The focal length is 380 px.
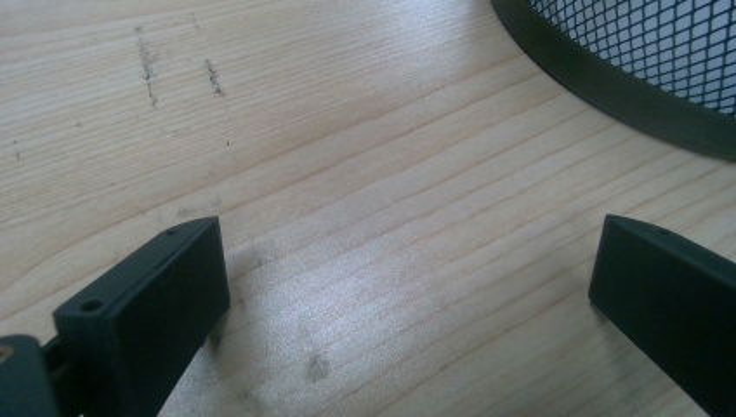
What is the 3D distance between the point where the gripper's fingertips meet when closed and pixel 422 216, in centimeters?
2.9

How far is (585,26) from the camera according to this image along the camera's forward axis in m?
0.16

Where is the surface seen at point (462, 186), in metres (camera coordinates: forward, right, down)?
(0.145, 0.036, -0.009)

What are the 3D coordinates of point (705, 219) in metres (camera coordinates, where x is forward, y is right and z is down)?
(0.143, 0.129, 0.004)

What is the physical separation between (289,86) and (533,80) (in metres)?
0.11

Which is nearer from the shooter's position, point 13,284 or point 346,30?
point 13,284

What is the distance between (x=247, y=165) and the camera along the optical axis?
5.77 inches

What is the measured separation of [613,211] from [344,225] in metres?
0.10

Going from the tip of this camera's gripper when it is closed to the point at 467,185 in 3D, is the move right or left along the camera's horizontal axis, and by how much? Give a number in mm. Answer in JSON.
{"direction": "right", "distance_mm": 29}

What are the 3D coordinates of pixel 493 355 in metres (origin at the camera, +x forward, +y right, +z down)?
(0.120, 0.040, 0.047)

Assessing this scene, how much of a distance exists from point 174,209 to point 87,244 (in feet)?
0.10

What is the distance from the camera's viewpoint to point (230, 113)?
0.514 feet

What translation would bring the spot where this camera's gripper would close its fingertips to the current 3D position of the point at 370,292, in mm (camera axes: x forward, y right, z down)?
(14, -9, 21)

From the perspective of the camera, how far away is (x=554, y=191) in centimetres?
14.6

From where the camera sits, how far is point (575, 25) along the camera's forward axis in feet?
0.53

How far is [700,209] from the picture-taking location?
0.14 meters

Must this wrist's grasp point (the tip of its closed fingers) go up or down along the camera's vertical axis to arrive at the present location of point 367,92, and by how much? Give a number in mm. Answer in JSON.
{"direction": "up", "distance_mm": 58}

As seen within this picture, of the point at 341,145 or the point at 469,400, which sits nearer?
the point at 469,400

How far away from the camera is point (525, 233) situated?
13.8 cm

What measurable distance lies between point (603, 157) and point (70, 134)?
0.709ft

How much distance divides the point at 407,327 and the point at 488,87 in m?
0.11

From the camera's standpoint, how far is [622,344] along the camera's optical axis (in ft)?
0.40

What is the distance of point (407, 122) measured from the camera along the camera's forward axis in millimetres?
157

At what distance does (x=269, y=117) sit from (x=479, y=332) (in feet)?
0.38
